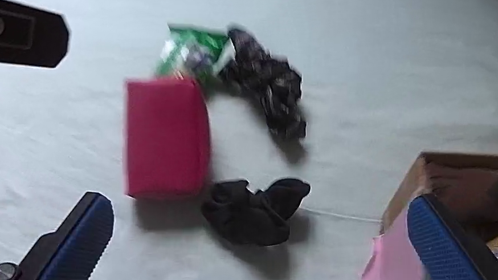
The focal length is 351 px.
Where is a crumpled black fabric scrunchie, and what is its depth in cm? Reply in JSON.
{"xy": [254, 210], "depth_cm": 23.3}
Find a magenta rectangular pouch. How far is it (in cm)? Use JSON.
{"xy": [166, 139], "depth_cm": 25.3}
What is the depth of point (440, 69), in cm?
36.5
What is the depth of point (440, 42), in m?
0.395
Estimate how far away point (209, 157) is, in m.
0.271
